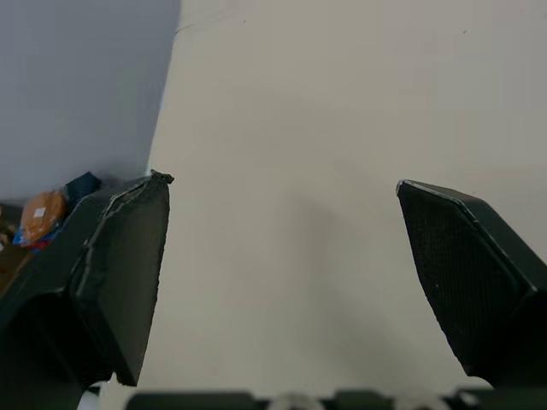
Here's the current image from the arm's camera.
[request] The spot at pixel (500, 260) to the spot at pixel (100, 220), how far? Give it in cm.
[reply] 7.5
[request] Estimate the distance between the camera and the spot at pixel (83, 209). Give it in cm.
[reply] 6.6
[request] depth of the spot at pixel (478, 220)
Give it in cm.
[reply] 6.6
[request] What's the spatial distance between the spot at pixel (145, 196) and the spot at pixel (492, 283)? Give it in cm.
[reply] 7.5
